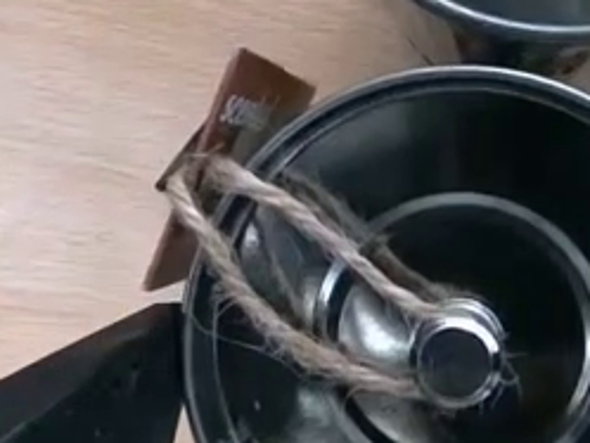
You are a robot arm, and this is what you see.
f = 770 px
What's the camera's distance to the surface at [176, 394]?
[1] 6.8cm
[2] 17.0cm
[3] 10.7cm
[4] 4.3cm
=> 3
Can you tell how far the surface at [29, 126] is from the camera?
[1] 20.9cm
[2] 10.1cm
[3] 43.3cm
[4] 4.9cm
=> 1
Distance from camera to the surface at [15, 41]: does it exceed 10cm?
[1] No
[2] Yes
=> 2
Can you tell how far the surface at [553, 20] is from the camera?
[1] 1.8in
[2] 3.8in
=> 2
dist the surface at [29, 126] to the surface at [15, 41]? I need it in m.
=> 0.022m
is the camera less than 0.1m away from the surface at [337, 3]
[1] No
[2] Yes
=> 1
